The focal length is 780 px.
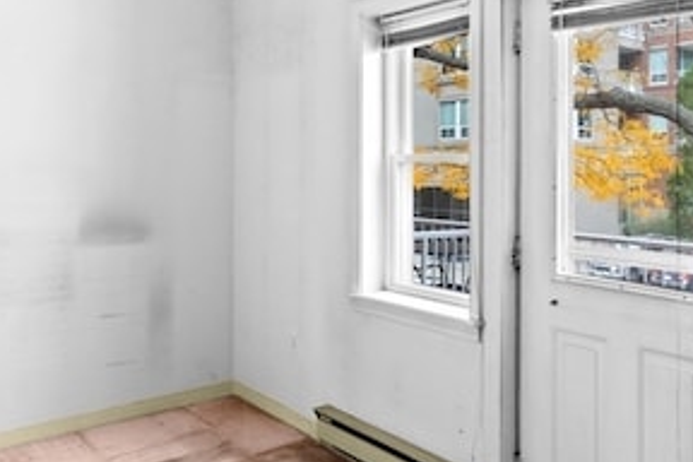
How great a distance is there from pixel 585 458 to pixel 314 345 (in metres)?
1.66

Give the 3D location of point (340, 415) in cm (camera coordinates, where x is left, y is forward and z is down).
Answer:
(0, 366, 82)

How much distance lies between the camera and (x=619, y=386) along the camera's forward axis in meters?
2.40

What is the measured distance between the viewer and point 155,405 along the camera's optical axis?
4.40m

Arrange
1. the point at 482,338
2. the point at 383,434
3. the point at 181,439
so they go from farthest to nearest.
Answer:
the point at 181,439 > the point at 383,434 > the point at 482,338

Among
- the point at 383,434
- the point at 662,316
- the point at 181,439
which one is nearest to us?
the point at 662,316

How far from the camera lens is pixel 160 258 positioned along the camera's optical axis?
14.3 feet

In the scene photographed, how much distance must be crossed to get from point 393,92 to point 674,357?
1757 mm

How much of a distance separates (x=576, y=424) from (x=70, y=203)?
2.72 metres

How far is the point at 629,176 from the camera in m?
2.36

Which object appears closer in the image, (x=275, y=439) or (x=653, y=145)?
(x=653, y=145)

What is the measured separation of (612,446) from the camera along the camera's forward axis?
2.43 m

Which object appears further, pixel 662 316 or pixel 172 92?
pixel 172 92

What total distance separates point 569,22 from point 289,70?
1.83 m

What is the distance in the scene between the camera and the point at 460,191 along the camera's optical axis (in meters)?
3.12

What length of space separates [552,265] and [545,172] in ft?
1.06

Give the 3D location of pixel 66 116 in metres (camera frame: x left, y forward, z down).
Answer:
(1.34, 4.08, -0.58)

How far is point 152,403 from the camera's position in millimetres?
4397

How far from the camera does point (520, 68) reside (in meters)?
2.65

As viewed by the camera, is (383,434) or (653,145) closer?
(653,145)

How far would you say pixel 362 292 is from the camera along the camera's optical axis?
353 cm

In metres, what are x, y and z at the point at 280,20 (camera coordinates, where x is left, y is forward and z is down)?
(0.33, 4.03, -1.09)

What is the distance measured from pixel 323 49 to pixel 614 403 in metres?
2.14
